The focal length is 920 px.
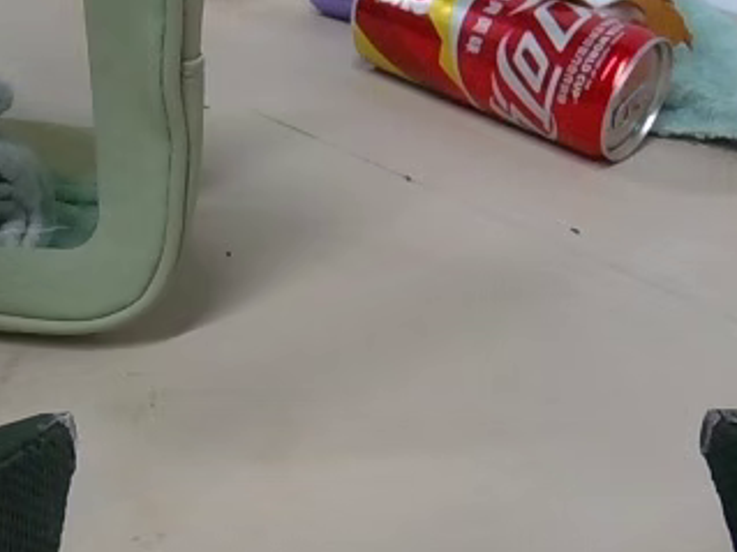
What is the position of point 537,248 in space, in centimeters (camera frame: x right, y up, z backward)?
(5.9, 0.9, -32.6)

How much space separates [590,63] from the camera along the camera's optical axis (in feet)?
1.224

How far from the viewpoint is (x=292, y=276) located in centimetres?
29.1

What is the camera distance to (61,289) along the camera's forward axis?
0.763 feet

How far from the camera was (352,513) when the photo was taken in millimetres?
206

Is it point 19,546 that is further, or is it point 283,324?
point 283,324

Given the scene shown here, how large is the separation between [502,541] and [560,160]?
0.719 ft

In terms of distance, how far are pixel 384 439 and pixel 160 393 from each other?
59 millimetres

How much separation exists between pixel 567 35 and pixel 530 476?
0.216 metres

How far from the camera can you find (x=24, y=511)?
0.081 meters

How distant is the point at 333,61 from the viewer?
1.515 ft

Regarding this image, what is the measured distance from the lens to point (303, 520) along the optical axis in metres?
0.203

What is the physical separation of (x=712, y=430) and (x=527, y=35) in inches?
12.17

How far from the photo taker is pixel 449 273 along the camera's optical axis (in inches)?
11.96

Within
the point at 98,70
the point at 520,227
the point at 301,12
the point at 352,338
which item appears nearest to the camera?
the point at 98,70

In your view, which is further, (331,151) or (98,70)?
(331,151)

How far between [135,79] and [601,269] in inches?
6.99

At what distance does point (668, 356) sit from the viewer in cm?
27.9

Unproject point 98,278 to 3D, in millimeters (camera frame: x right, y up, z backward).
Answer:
(-69, -1, -232)

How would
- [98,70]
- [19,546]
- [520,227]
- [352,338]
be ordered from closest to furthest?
[19,546]
[98,70]
[352,338]
[520,227]

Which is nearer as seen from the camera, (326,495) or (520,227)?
(326,495)

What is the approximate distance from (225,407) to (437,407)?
0.056 meters

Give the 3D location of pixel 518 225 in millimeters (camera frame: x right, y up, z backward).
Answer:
(54, 18, -338)
